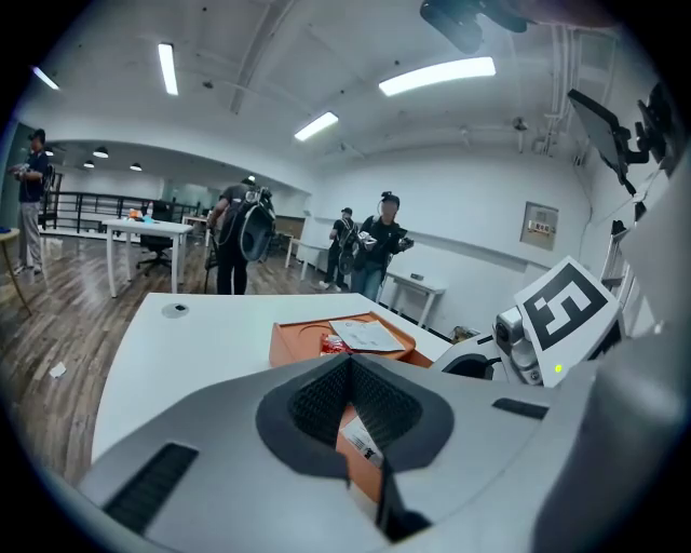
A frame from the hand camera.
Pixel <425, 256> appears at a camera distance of 241.2 cm.
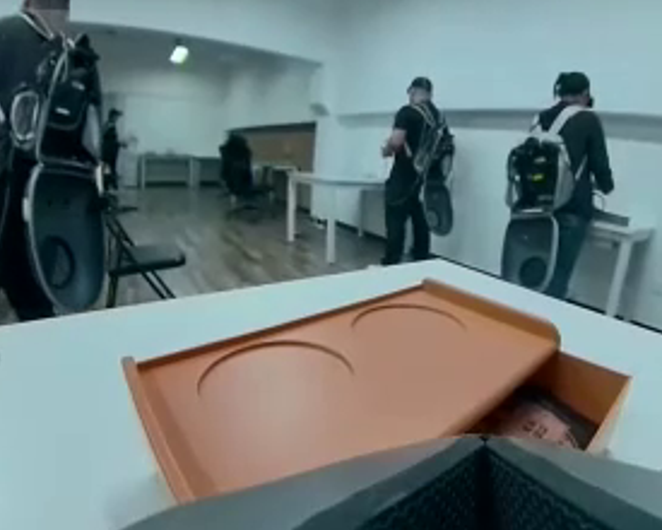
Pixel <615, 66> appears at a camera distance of 164.5 cm.
